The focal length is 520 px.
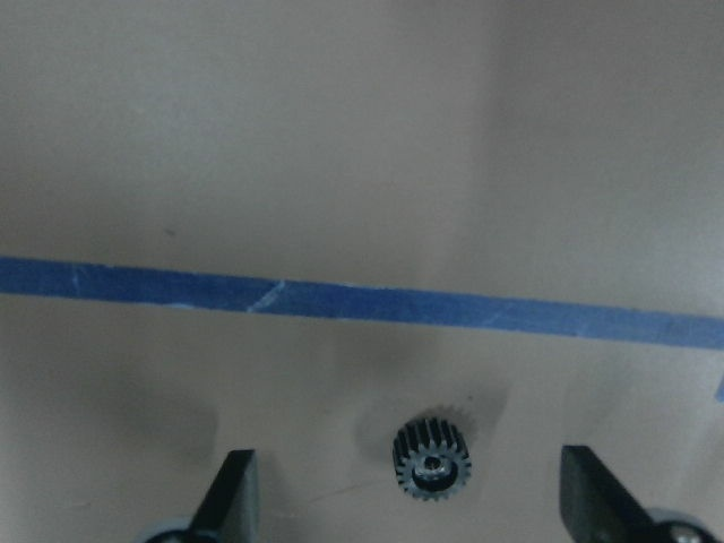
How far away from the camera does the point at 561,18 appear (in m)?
0.117

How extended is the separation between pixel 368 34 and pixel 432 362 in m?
0.086

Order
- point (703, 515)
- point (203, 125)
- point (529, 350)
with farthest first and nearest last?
point (703, 515) > point (529, 350) > point (203, 125)

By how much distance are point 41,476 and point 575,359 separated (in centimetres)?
15.9

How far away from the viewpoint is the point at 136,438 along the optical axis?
15.0 centimetres

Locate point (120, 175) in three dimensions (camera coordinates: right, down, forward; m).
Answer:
(-0.058, -0.023, 0.124)

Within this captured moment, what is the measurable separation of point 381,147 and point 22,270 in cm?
9.4

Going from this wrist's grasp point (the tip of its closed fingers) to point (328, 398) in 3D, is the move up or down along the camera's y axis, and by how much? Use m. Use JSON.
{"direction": "up", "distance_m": 0.022}

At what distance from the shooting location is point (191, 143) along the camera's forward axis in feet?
0.399

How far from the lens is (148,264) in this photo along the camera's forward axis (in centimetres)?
13.2

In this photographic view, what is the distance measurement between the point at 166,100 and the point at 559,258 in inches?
4.09

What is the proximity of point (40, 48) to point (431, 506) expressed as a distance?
0.162 m

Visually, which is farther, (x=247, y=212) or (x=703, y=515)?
(x=703, y=515)

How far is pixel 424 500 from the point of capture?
15.5 centimetres

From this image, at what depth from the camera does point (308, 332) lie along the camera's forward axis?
0.141 metres

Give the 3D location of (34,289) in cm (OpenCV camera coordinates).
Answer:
(-8.3, 0.4, 13.2)

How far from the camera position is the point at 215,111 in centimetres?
12.0

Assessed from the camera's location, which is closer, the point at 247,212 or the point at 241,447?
the point at 247,212

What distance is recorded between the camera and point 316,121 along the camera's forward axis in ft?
0.400

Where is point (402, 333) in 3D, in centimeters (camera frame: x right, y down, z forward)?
(1.0, 1.6, 14.3)

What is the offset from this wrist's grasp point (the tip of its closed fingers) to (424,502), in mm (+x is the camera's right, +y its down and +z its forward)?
(6, 15, 6)

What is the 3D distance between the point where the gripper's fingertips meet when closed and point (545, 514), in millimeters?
52

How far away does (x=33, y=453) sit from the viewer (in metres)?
0.150

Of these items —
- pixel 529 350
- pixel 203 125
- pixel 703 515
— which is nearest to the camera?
pixel 203 125

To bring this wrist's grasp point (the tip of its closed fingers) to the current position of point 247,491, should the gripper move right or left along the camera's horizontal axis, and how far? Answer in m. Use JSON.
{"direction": "left", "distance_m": 0.043}

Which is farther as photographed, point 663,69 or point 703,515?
point 703,515

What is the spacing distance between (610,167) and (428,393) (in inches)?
3.03
